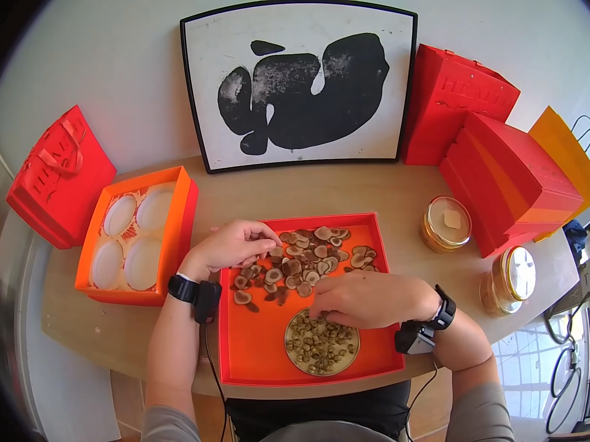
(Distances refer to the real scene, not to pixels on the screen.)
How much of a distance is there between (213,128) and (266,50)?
211 mm

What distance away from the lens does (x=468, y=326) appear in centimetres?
22.2

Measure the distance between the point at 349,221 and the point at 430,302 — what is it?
0.833 ft

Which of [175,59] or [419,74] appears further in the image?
[419,74]

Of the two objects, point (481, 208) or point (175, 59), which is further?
point (481, 208)

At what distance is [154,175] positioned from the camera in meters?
0.473

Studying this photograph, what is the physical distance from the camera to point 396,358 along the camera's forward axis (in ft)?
1.032

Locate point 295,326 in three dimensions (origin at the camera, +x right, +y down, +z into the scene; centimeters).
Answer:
(-0.1, 16.1, 32.0)

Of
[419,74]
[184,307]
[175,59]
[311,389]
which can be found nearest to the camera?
[311,389]

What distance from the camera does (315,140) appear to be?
50.2cm

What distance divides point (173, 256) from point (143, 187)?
0.247 meters

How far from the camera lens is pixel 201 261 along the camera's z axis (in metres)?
0.328

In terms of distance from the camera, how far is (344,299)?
24.0cm

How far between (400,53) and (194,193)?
57.3 centimetres

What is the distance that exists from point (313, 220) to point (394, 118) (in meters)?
0.312

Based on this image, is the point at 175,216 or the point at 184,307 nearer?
the point at 184,307

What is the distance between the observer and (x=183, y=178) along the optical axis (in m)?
0.458

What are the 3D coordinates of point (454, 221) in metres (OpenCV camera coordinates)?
(0.328, -0.001, 0.385)

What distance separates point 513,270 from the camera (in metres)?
0.276

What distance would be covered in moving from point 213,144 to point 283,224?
262mm

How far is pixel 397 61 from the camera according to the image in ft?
1.189

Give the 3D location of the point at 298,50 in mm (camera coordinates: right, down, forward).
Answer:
(-2, -339, 358)

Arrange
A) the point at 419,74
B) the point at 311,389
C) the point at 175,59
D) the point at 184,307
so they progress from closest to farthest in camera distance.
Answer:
the point at 311,389 → the point at 184,307 → the point at 175,59 → the point at 419,74
